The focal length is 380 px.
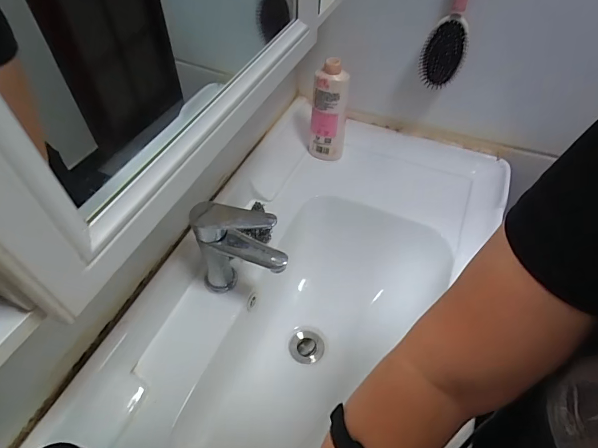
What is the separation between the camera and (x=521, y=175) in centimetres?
78.2

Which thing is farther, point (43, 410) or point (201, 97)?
point (201, 97)

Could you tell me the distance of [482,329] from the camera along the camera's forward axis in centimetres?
27.1

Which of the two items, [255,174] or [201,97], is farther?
[201,97]

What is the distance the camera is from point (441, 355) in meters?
0.291

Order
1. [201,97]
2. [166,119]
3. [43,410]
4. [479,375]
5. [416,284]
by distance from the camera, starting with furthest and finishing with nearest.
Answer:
[166,119], [201,97], [416,284], [43,410], [479,375]

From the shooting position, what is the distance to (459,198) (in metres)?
0.713

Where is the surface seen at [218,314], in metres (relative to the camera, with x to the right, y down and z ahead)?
(-0.126, 0.141, 0.595)

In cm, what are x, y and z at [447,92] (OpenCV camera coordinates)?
(26.8, -23.8, 69.0)

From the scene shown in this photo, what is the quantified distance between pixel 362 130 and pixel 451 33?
247 millimetres

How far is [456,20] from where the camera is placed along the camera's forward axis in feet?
2.017

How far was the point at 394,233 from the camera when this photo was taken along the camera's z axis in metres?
0.664

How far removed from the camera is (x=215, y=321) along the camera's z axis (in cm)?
59.5

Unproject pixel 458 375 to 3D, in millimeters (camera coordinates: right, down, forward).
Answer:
(120, 114, 288)

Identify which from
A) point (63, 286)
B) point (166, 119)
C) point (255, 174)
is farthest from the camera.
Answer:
point (166, 119)

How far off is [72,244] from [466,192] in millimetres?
668

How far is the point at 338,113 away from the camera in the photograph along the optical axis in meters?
0.707

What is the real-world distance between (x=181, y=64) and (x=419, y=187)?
0.601m

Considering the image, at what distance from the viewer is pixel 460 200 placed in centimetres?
70.8

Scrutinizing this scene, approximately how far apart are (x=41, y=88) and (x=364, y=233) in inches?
55.47

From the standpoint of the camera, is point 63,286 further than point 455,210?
No

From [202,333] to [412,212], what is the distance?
41.4cm

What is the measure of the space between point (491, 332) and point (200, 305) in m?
0.430
